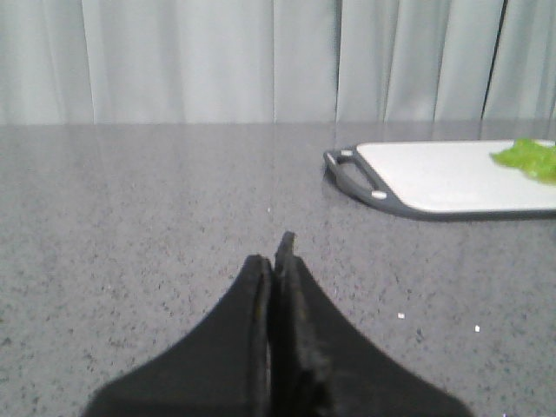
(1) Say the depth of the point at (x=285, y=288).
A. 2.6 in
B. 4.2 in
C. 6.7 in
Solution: B
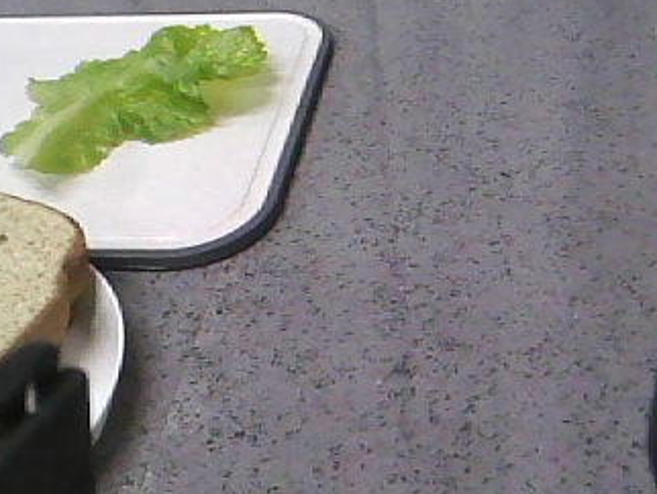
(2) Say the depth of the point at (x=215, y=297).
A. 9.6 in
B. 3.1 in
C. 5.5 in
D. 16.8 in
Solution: D
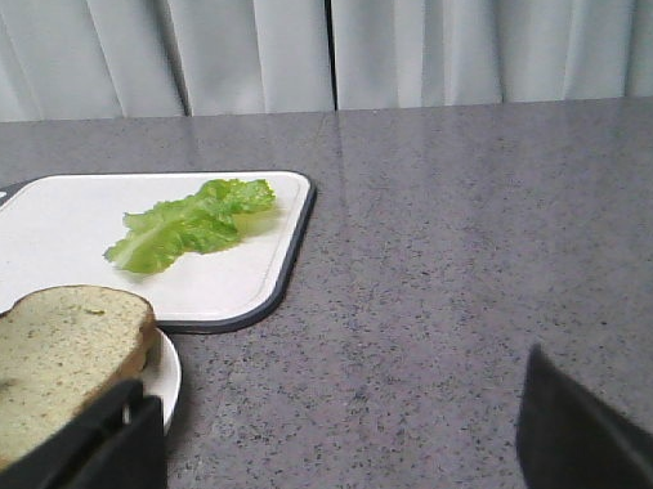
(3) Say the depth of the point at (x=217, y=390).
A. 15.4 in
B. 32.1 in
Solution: A
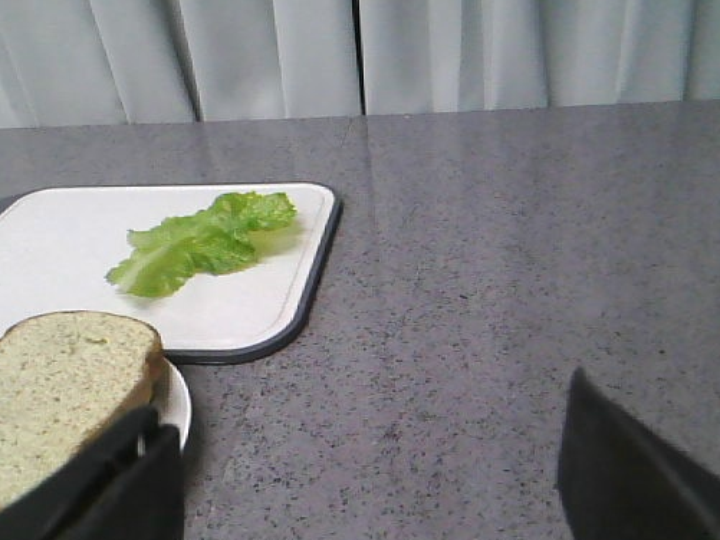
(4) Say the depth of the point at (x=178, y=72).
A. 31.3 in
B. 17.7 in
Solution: A
